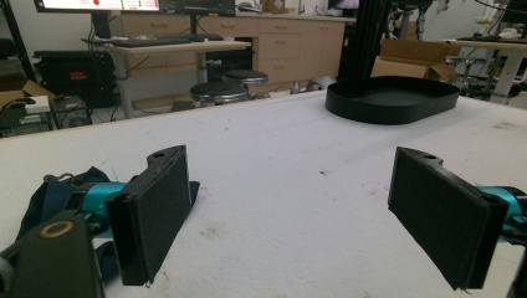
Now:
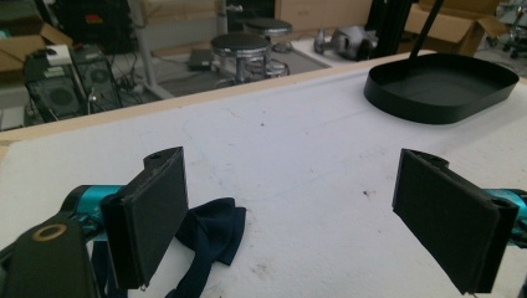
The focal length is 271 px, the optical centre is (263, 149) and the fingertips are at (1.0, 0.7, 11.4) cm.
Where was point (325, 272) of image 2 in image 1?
[277, 232]
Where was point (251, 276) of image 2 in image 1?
[199, 237]
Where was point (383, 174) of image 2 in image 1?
[340, 159]
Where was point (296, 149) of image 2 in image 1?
[257, 144]
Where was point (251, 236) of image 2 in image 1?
[204, 207]
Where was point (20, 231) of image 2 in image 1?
out of view
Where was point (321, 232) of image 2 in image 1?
[275, 202]
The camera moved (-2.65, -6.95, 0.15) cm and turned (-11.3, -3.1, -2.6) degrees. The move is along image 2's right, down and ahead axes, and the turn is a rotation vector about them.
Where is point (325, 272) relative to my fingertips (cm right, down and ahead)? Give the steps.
In image 1: (277, 232)
Lens distortion: small
Corrected for the turn = (277, 232) rotated by (11.3, 3.1, 2.6) degrees = (288, 177)
Disparity in y = 177 - 272 = -95 px
Pixels from centre = 177 - 149 = 28 px
Depth = (focal length * move down - pixels from centre * move ahead) / disparity = (271 * (-6.95) - 28 * 0.15) / (-95) = (-1883.45 - 4.2) / (-95) = -1887.65 / (-95) = 19.9 cm
Right of the camera = (x - centre x) * depth / focal length = (325 - 263) * 19.9 / 271 = 4.6 cm
Down from the camera = (y - centre y) * depth / focal length = (272 - 149) * 19.9 / 271 = 9.0 cm
From the fingertips = (right, down, depth) - fingertips = (4.6, 9.0, 19.9) - (1.0, 0.7, 11.4) = (3.6, 8.3, 8.5) cm
Would closing now pinch that exact spot? no
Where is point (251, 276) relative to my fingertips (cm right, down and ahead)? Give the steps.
In image 1: (199, 237)
Lens distortion: small
Corrected for the turn = (199, 237) rotated by (11.3, 3.1, 2.6) degrees = (214, 178)
Disparity in y = 178 - 276 = -98 px
Pixels from centre = 178 - 149 = 29 px
Depth = (focal length * move down - pixels from centre * move ahead) / disparity = (271 * (-6.95) - 29 * 0.15) / (-98) = (-1883.45 - 4.35) / (-98) = -1887.8 / (-98) = 19.3 cm
Right of the camera = (x - centre x) * depth / focal length = (251 - 263) * 19.3 / 271 = -0.9 cm
Down from the camera = (y - centre y) * depth / focal length = (276 - 149) * 19.3 / 271 = 9.0 cm
From the fingertips = (right, down, depth) - fingertips = (-0.9, 9.0, 19.3) - (1.0, 0.7, 11.4) = (-1.9, 8.3, 7.9) cm
Would closing now pinch that exact spot? no
